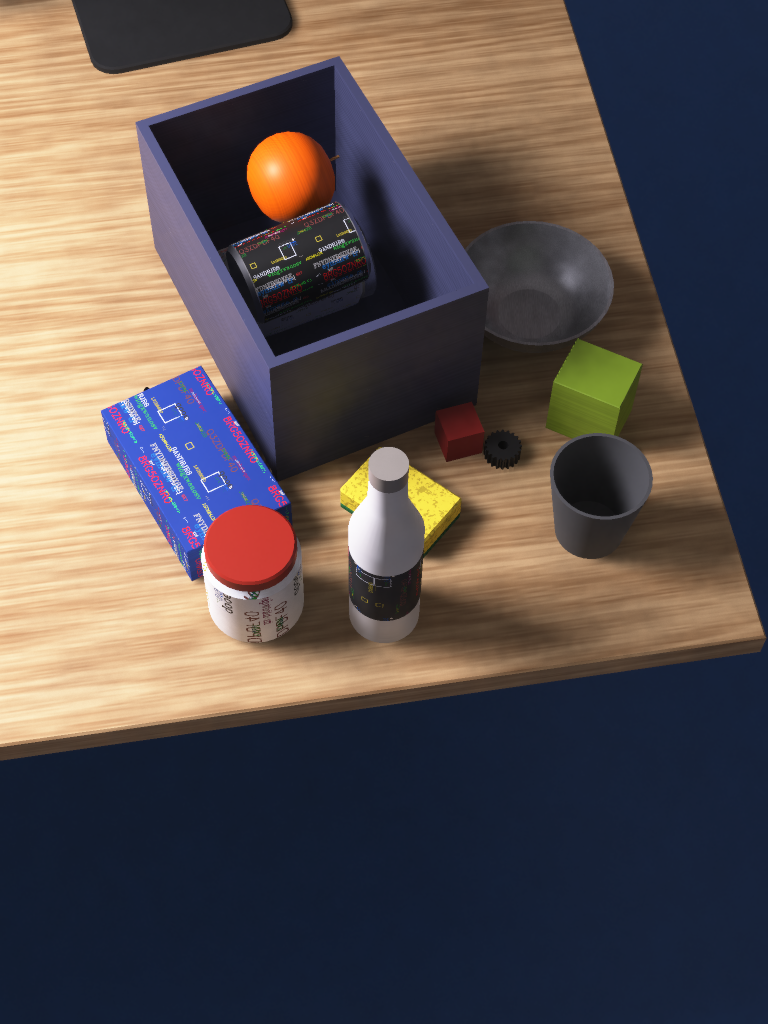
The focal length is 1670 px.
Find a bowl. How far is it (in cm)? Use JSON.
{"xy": [541, 285], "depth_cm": 160.7}
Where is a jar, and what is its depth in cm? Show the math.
Location: (253, 573)
Edges: (244, 505), (263, 641)
Apparent size = sqrt((263 - 244)^2 + (641 - 505)^2) = 137 px
Real size: about 11.9 cm
Distance from the camera = focal length * real size / apparent size = 1670 * 11.9 / 137 = 145.1 cm
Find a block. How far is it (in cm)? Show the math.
Location: (459, 431)
Edges: (453, 407), (465, 456)
Apparent size = sqrt((465 - 453)^2 + (456 - 407)^2) = 50 px
Real size: about 4.5 cm
Distance from the camera = focal length * real size / apparent size = 1670 * 4.5 / 50 = 150.3 cm
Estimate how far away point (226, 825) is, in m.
2.148
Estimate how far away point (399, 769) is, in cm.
219.2
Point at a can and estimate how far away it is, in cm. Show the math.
Location: (299, 262)
Edges: (237, 287), (362, 236)
Apparent size = sqrt((362 - 237)^2 + (287 - 236)^2) = 135 px
Real size: about 11.8 cm
Distance from the camera = focal length * real size / apparent size = 1670 * 11.8 / 135 = 146.0 cm
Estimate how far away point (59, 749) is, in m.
1.378
